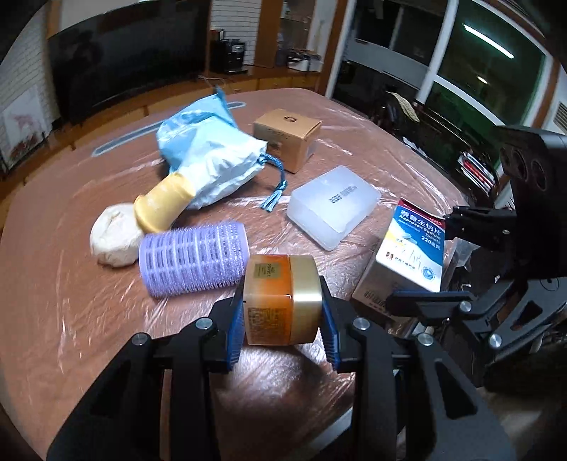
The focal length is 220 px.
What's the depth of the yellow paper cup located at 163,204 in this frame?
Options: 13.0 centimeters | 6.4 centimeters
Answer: 13.0 centimeters
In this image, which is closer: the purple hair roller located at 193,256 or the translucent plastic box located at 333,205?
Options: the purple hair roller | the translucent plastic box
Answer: the purple hair roller
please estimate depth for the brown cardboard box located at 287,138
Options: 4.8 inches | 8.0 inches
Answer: 8.0 inches
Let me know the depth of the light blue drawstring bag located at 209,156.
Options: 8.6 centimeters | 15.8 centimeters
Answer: 15.8 centimeters
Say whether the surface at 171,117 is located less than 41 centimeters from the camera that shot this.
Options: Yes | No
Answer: Yes
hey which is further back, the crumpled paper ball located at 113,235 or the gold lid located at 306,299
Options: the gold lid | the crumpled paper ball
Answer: the crumpled paper ball
